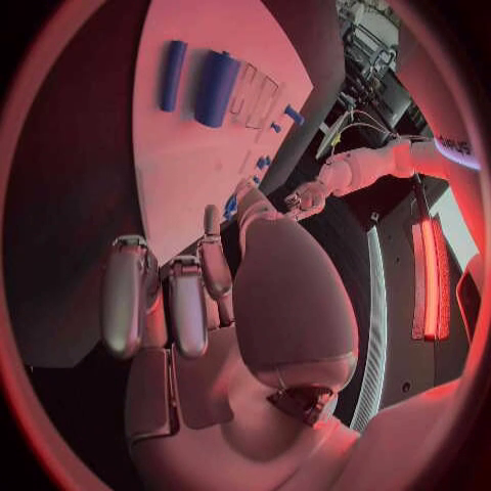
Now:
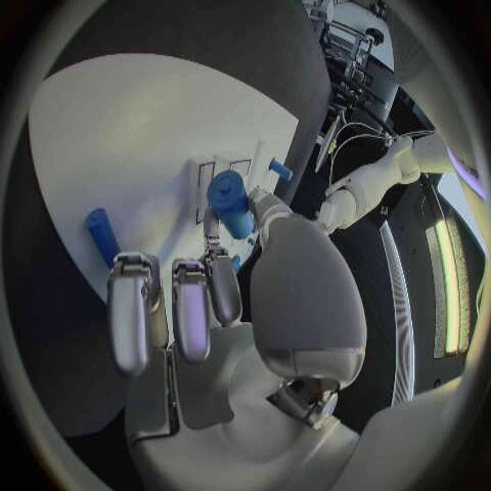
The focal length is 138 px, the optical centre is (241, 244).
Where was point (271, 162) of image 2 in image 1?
[287, 107]
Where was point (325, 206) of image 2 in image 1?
[325, 167]
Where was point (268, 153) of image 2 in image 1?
[286, 98]
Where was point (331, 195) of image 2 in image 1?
[331, 163]
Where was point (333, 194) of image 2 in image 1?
[333, 163]
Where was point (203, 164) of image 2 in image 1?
[250, 63]
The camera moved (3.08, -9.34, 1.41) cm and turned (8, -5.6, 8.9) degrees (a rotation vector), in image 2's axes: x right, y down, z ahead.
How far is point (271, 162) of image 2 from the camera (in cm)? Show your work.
Match in image 1: (287, 107)
Lens distortion: too large to triangulate
Depth ~ 23.7 cm
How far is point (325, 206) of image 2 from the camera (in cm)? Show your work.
Match in image 1: (325, 167)
Lens distortion: too large to triangulate
Depth ~ 32.3 cm
